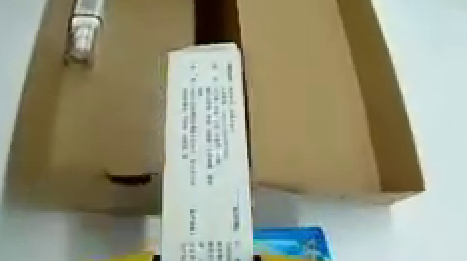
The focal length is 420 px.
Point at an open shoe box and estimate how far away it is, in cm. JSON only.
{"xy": [316, 50], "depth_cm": 37.7}
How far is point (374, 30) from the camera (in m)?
0.401
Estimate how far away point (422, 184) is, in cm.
30.2
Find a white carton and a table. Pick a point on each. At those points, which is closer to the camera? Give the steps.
White carton: pixel (206, 200), depth ~ 12.7 cm
Table: pixel (466, 58), depth ~ 45.7 cm
Depths: 12.7 < 45.7
Closer: white carton
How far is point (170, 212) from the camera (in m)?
0.124
